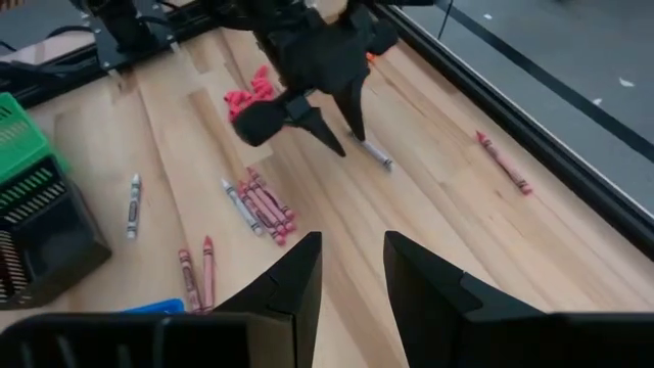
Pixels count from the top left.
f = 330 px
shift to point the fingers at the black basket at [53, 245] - Left: 33 cm and down: 15 cm
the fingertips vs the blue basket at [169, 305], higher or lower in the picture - Higher
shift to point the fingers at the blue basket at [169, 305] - Left: 14 cm and down: 14 cm
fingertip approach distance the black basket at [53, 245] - 25 cm
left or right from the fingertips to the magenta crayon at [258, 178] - Left
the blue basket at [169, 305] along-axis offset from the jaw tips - 13 cm
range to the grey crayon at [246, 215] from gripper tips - 28 cm
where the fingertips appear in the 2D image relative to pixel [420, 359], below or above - Above
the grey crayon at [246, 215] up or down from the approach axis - Down
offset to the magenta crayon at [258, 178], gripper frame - Left: 9 cm, down: 8 cm and forward: 28 cm
